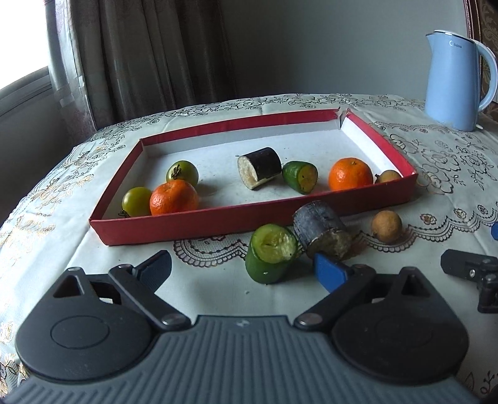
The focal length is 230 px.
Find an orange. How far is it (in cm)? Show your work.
Location: (175, 195)
Edge pixels: (149, 199), (196, 193)
Size in the image = √((196 − 149)² + (199 − 193)²) = 47 px
Physical size ≈ 4.2 cm
Depth = focal length × physical size ÷ size in the image = 230 × 4.2 ÷ 47 = 20.6 cm
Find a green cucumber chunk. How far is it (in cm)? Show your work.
Location: (299, 176)
Edge pixels: (283, 166), (315, 183)
Size in the image = √((315 − 283)² + (183 − 166)²) = 36 px
Physical size ≈ 3.5 cm
Depth = focal length × physical size ÷ size in the image = 230 × 3.5 ÷ 36 = 22.4 cm
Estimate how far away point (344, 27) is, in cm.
77.2
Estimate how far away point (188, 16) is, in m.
0.836
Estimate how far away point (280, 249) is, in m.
0.142
